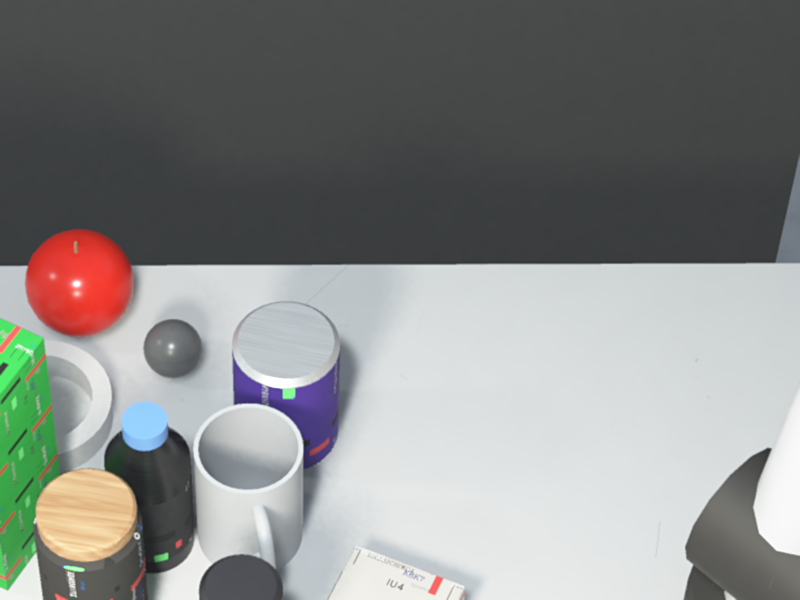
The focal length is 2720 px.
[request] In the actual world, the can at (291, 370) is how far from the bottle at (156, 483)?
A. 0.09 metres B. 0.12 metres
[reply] B
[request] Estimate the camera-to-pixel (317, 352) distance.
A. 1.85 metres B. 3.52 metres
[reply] A
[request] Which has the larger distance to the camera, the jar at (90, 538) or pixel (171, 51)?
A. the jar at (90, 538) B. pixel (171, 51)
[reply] B
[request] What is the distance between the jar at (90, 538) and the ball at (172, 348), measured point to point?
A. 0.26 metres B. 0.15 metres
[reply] A
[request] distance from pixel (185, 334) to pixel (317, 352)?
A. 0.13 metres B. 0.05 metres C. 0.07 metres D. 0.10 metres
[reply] A
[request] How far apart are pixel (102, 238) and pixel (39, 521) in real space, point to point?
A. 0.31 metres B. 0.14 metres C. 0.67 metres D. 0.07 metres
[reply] A
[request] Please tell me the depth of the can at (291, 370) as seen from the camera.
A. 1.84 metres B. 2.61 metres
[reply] A
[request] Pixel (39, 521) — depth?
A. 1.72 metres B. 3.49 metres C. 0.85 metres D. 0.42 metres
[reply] A
